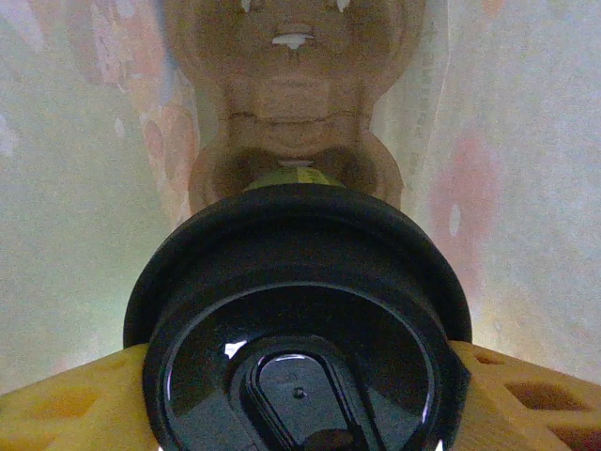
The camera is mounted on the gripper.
Please estimate how far the spot at [541, 280] lies from the black lid located at [300, 310]. Answer in mm.

I get 191 millimetres.

For the log: distance between the spot at [236, 255] and the spot at [327, 272], in mm?

They're about 21 millimetres apart.

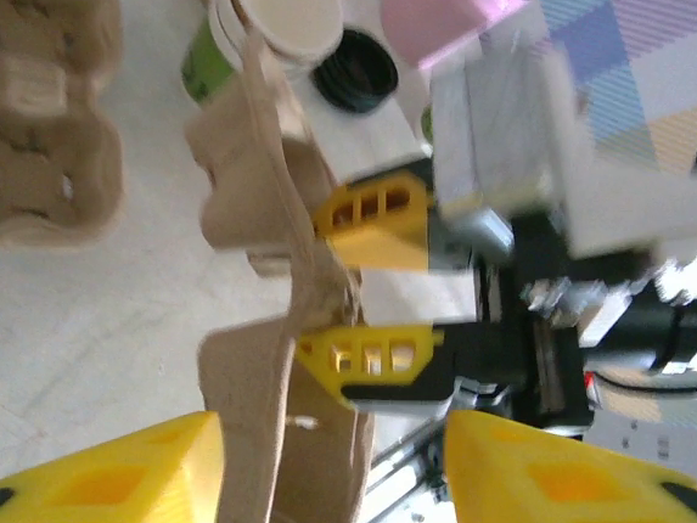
Please estimate how far the spot at [1, 395] lies from the spot at [397, 404]. Answer in mm.

I get 291 millimetres.

For the log: distance between the carrier located at [299, 277] and the spot at [618, 223], in mm?

They're about 100 millimetres apart.

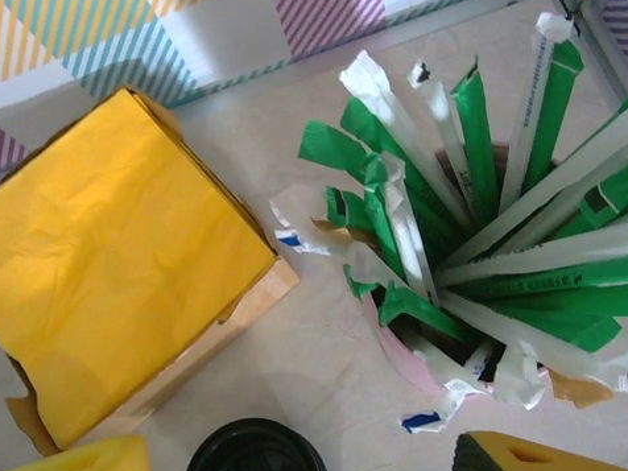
Please estimate how far the spot at [505, 358] lies from the spot at [252, 450]. Answer in mm.

I get 203 millimetres.

For the log: distance between the spot at [546, 251] and the spot at [503, 156], in mm?

They're about 58 millimetres apart.

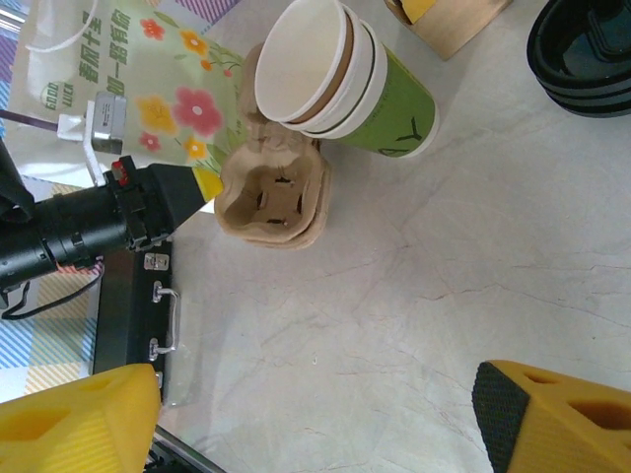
Please estimate how far the black lids located at [582, 48] lies from the spot at [21, 439]. Answer in mm.

I get 318 millimetres.

For the log: distance between the spot at [438, 123] and the spot at [588, 180], in mm?

They're about 124 millimetres apart.

